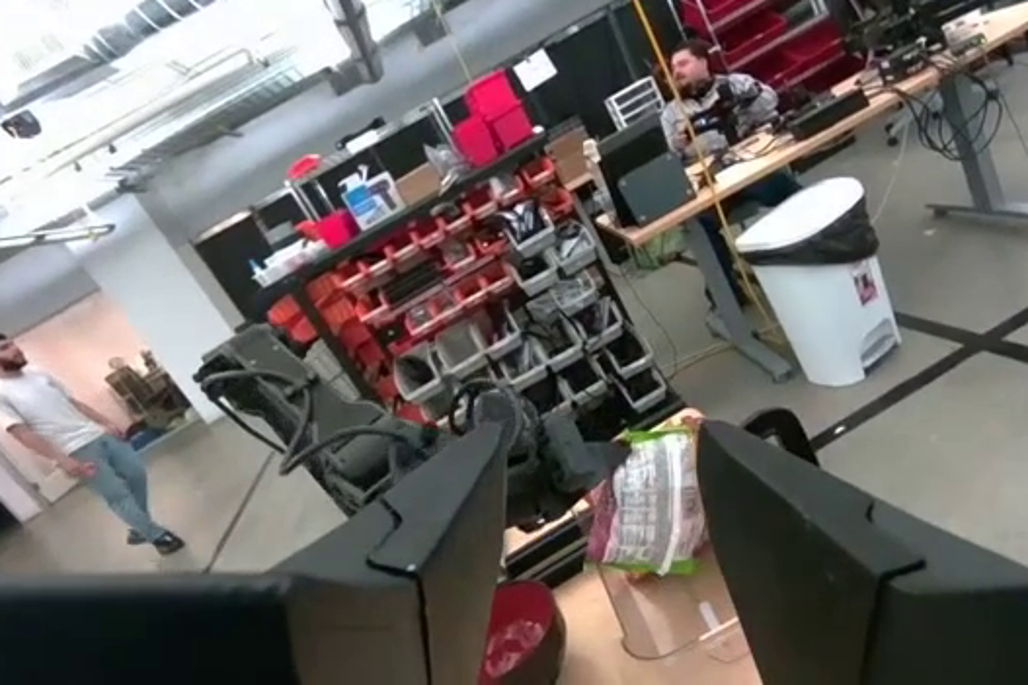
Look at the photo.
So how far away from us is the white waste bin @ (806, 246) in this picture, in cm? 191.6 centimeters
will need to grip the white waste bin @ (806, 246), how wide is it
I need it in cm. 35.1 centimeters
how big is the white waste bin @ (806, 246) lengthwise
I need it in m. 0.614 meters
